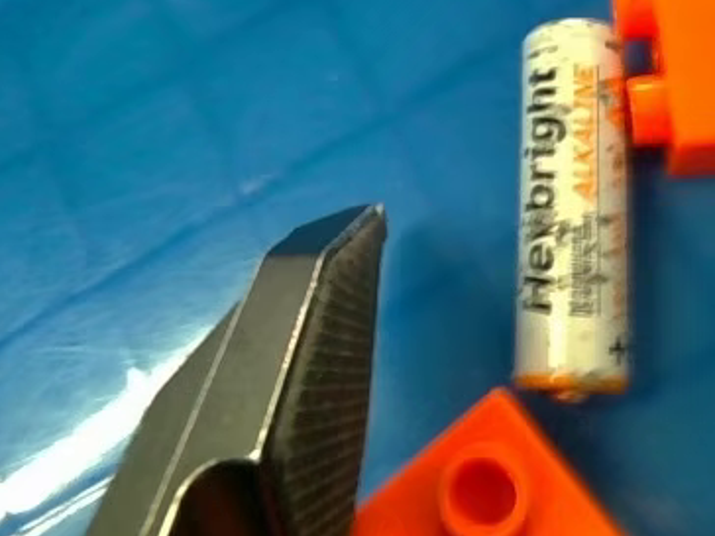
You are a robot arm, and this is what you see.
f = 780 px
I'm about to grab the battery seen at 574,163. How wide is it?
roughly 1.4 centimetres
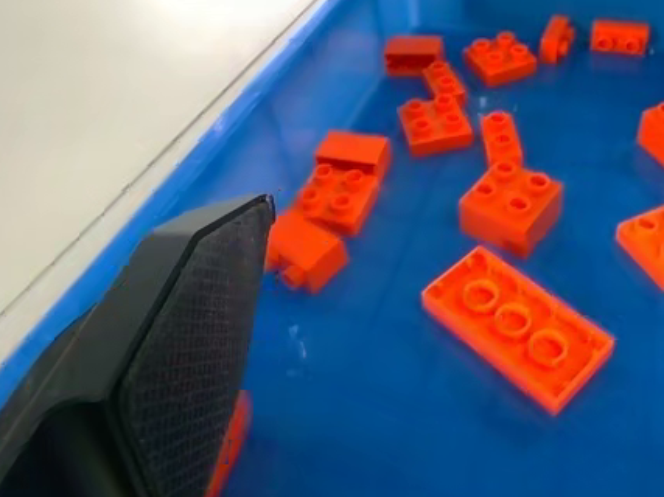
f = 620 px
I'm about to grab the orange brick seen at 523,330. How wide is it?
roughly 3.1 centimetres
